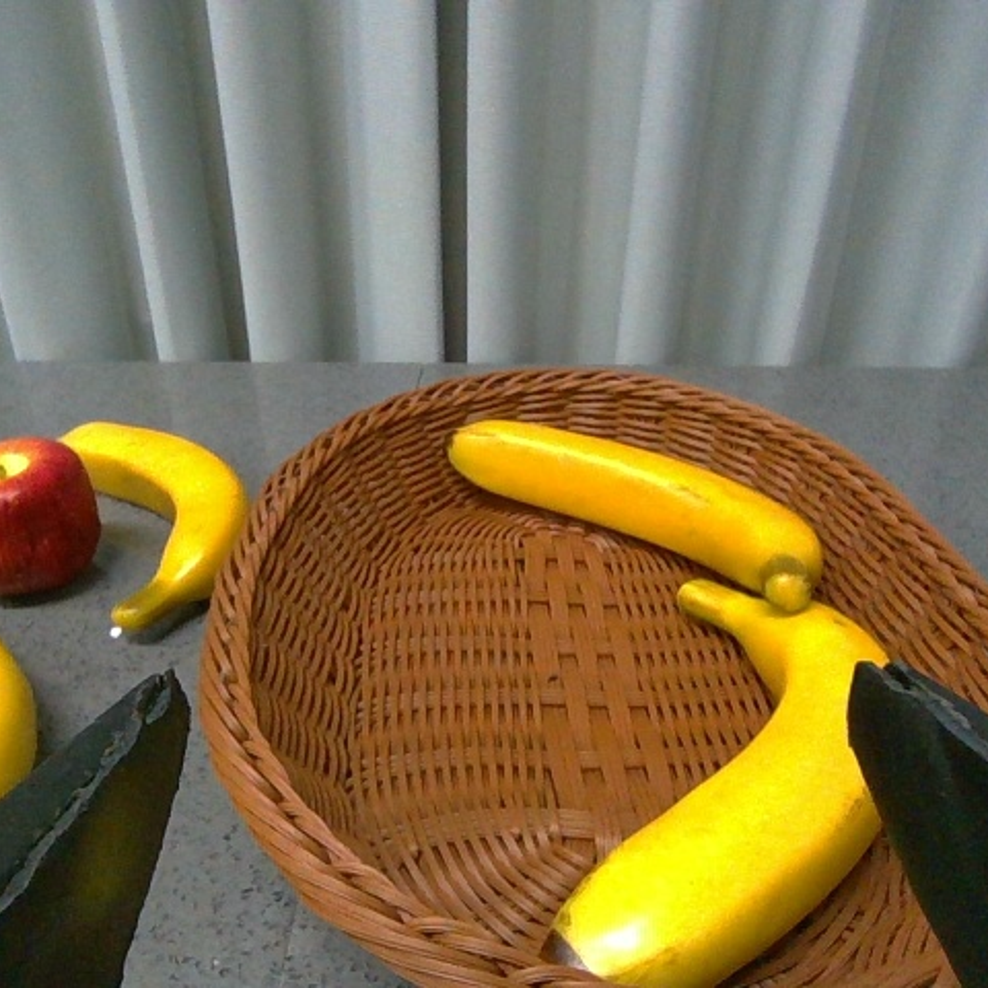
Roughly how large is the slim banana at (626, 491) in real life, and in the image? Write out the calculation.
True span ≈ 17.4 cm
Edge pixels: (465, 426), (819, 570)
Span in the image = √((819 − 465)² + (570 − 426)²) = 382 px
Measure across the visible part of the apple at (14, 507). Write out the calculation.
True span ≈ 6.9 cm
Edge pixels: (3, 441), (28, 592)
Span in the image = √((28 − 3)² + (592 − 441)²) = 153 px
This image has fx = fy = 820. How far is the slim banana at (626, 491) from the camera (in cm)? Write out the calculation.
Depth = focal length × true span ÷ span in the image = 820 × 17.4 ÷ 382 = 37.4 cm
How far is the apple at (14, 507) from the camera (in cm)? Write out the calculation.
Depth = focal length × true span ÷ span in the image = 820 × 6.9 ÷ 153 = 37.0 cm
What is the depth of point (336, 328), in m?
0.67
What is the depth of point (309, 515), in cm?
33.9
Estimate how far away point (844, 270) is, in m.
0.62
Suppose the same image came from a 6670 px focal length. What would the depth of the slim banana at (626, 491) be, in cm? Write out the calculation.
Depth = focal length × true span ÷ span in the image = 6670 × 17.4 ÷ 382 = 303.8 cm
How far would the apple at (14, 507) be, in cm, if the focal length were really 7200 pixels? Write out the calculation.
Depth = focal length × true span ÷ span in the image = 7200 × 6.9 ÷ 153 = 324.7 cm
